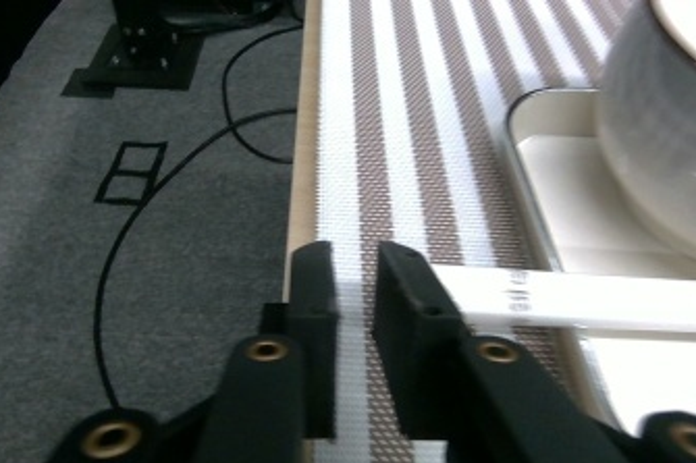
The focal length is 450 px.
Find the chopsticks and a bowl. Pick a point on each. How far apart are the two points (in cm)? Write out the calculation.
Chopsticks: pixel (601, 304), depth ~ 11.6 cm
Bowl: pixel (694, 133), depth ~ 11.0 cm
Difference in the image plane ~ 4.7 cm
Depth difference = 11.6 - 11.0 = 0.6 cm
Distance = sqrt(difference in the image plane**2 + depth difference**2) = sqrt(4.7**2 + 0.6**2) = 4.7 cm
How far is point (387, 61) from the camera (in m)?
0.215
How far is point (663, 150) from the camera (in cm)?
11.9
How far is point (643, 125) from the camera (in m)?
0.124
